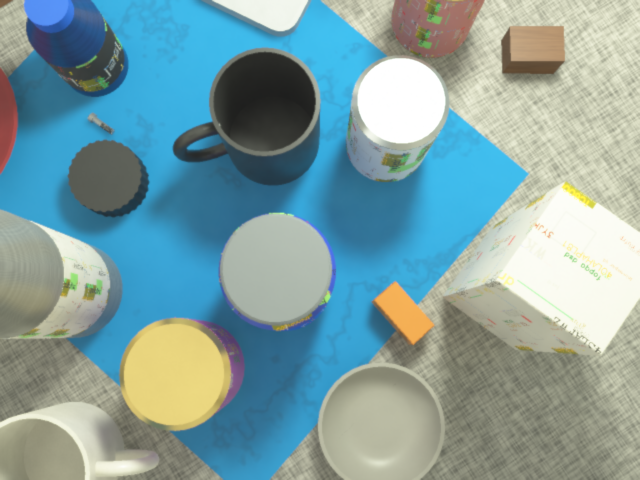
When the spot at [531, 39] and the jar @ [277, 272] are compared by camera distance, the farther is the spot at [531, 39].
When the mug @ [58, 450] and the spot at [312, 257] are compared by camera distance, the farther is the mug @ [58, 450].
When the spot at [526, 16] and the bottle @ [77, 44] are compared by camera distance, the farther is the spot at [526, 16].
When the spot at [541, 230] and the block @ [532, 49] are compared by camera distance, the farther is the block @ [532, 49].
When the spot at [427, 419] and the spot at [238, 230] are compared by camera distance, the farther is the spot at [427, 419].
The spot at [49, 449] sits 624 millimeters from the camera.
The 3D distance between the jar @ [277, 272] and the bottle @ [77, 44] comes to 223 millimeters.
